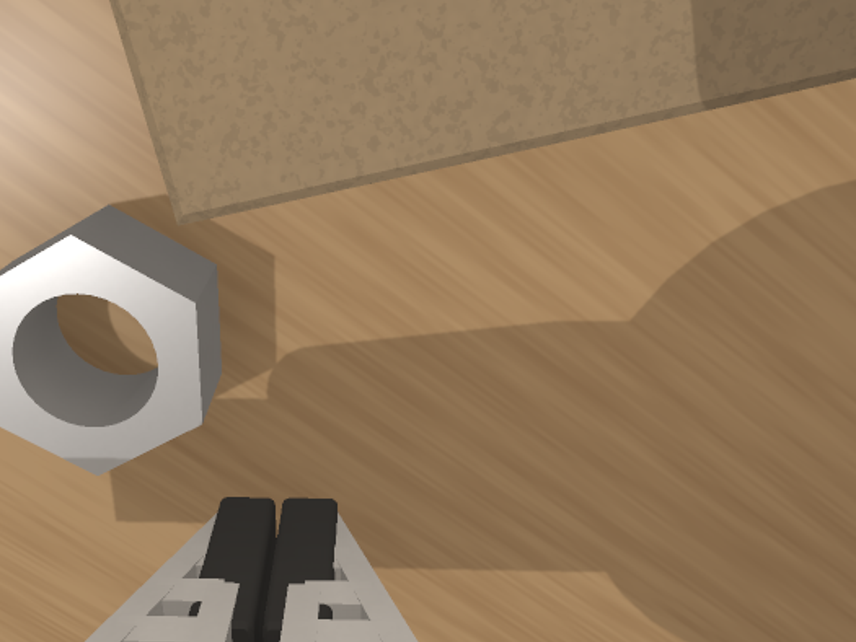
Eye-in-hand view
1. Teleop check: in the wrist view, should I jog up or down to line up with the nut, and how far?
up by 0.017 meters
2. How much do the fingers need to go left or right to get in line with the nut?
left by 0.026 meters
